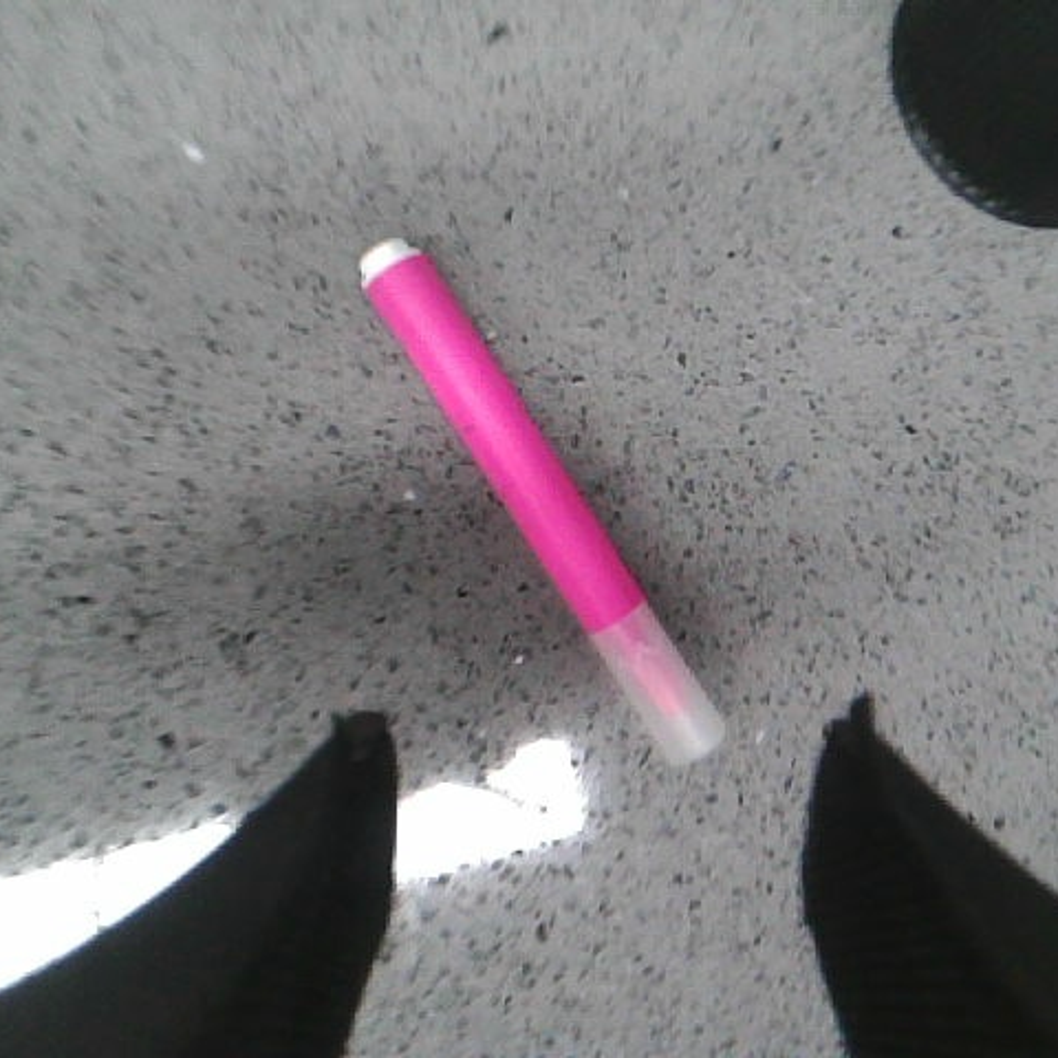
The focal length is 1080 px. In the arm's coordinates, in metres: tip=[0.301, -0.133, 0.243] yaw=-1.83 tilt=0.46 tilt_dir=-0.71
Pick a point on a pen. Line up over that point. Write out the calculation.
Pen: pixel (404, 285)
Going straight down, the gripper lands at: (474, 661)
Offset right in the image: about -0.019 m
Offset up in the image: about 0.081 m
Image right, in the arm's axes = (cos(yaw), sin(yaw)) = (cos(-1.83), sin(-1.83)) = (-0.256, -0.967)
Image up, in the arm's axes = (-sin(yaw), cos(yaw)) = (0.967, -0.256)
Move = offset right * image right + offset up * image up = -0.019 * (-0.256, -0.967) + 0.081 * (0.967, -0.256) = (0.083, -0.002) m
Target = tip + move = (0.301, -0.133) + (0.083, -0.002) = (0.384, -0.135) m
Distance to move = sqrt(0.083^2 + (-0.002)^2) = 0.083 m
Lined up already (within 0.02 m)? 0.083 >= 0.02, so no
